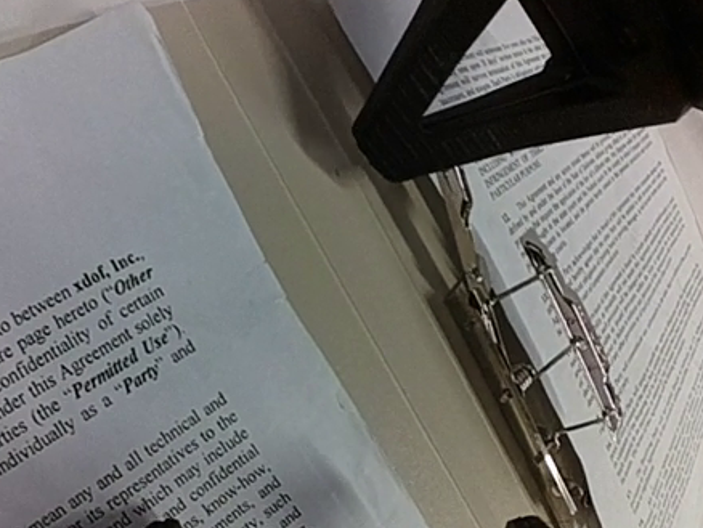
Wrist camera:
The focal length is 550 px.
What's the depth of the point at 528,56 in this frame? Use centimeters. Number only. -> 21.0
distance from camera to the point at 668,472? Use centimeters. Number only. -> 21.2
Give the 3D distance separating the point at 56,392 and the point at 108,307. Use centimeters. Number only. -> 2.0
